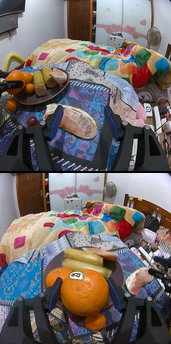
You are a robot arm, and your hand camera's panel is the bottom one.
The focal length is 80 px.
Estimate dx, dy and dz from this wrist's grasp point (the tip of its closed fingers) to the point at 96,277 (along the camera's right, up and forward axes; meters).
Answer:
(0.014, 0.011, -0.036)

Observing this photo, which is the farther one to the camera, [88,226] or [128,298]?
[88,226]

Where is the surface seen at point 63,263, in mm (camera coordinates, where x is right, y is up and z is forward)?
(-50, -11, 183)

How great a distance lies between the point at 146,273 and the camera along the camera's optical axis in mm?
179

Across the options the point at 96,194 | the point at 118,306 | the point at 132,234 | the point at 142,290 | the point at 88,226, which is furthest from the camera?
the point at 96,194

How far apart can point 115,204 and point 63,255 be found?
77.27 inches

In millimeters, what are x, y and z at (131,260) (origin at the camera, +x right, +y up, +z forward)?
(153, -6, 240)

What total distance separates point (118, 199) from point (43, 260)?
1918 mm

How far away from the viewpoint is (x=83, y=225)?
1.594 ft

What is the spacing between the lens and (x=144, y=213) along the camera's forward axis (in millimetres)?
812

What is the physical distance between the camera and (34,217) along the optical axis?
0.593 metres

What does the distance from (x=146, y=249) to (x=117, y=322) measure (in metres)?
0.643

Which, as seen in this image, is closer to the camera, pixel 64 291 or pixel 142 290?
pixel 64 291

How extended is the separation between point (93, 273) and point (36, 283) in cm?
16.6

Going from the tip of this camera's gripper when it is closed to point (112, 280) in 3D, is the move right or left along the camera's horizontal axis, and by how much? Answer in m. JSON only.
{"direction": "right", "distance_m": 0.038}

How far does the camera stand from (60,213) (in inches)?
31.65

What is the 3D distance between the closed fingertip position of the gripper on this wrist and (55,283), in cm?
5.2

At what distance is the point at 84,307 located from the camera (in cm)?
7.9

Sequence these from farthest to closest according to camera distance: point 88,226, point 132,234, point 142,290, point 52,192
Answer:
point 52,192 > point 132,234 > point 88,226 > point 142,290

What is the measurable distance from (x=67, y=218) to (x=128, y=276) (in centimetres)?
64.4

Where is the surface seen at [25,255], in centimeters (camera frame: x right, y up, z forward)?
(-28.1, 1.1, 29.9)

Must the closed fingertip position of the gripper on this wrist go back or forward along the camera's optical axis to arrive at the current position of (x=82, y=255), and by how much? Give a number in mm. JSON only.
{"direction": "forward", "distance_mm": 66}

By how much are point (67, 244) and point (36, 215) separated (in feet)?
2.173

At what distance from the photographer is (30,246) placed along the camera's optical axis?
362 mm

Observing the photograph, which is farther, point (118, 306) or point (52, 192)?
point (52, 192)

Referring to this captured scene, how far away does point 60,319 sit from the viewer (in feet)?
0.401

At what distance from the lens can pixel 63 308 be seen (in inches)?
4.81
